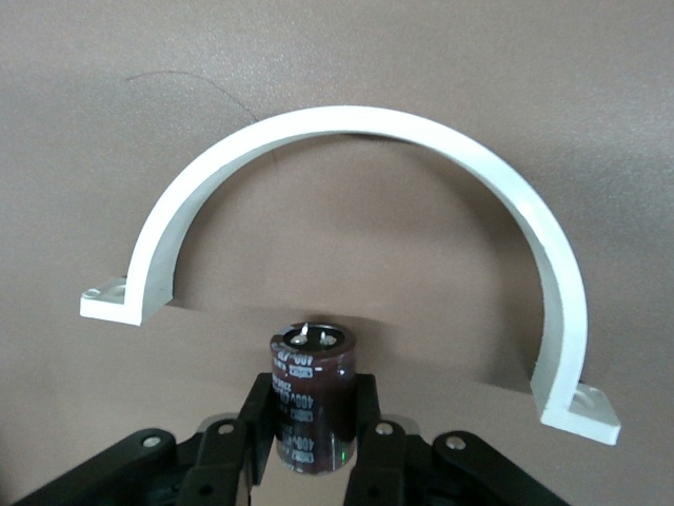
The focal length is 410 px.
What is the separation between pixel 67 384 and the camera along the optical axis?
193 millimetres

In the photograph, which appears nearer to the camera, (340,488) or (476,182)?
(476,182)

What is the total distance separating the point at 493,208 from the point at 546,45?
54 millimetres

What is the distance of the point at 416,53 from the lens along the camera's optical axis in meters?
0.14

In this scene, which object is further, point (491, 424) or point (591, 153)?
point (491, 424)

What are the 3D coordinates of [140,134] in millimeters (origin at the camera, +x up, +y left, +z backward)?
(47, 76, -155)

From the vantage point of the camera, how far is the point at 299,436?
134mm

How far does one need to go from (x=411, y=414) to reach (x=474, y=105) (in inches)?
4.90

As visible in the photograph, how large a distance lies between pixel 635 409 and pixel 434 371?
0.262 ft

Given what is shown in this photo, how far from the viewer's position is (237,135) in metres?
0.13

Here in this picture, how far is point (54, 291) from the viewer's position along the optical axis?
0.590 ft

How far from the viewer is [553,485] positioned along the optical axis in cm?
17.5

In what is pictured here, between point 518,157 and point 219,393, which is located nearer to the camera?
point 518,157

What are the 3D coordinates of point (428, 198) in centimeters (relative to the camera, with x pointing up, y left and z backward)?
(2.1, -3.2, -14.8)

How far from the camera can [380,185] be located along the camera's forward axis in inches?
5.86

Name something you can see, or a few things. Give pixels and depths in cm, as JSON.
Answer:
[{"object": "white curved bracket", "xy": [359, 120], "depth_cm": 12.1}]

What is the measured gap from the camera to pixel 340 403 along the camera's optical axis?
0.448ft

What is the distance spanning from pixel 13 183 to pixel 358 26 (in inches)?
6.01
